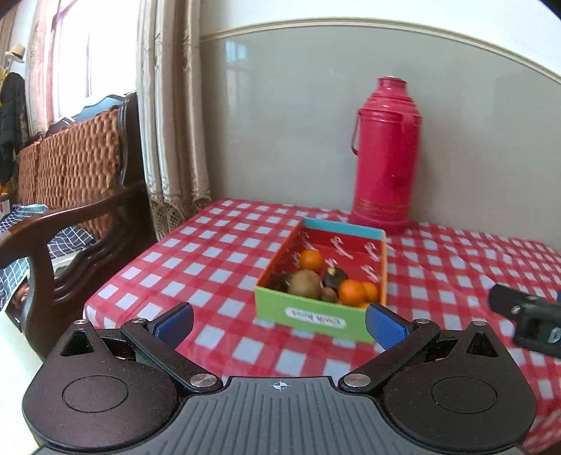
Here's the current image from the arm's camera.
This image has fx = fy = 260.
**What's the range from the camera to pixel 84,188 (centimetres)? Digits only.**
81.6

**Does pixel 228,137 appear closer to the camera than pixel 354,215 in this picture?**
No

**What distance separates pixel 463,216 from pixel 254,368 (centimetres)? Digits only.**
68.3

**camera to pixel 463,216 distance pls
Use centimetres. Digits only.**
61.6

